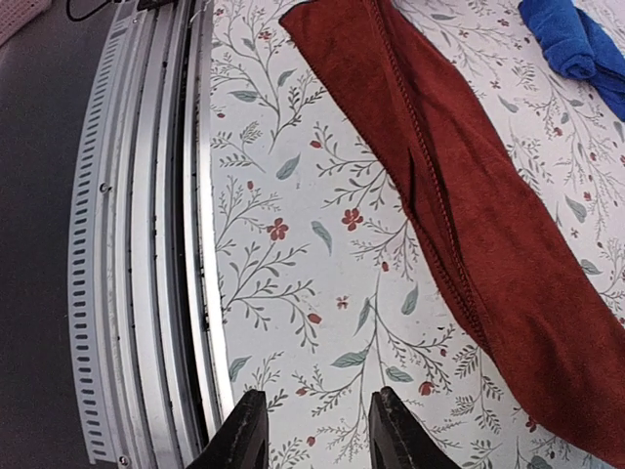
### Report the depth value at pixel <43, 121>.
A: 34.3cm
B: 57.3cm
C: 95.9cm
D: 20.5cm
A

### Is pixel <349, 284> farther from the camera than pixel <259, 446>, or is it the other way around?
A: pixel <349, 284>
B: pixel <259, 446>
A

### From the camera, how far is pixel <238, 316>?
A: 51.9cm
B: 26.3cm
C: 13.3cm
B

### Report the point-to-point distance between pixel <349, 284> and pixel <238, 316>.
A: 9.4cm
B: 15.8cm
C: 5.6cm
A

### What's the 3D distance pixel <148, 418> to pixel <43, 121>?
A: 21.5cm
B: 41.1cm
B

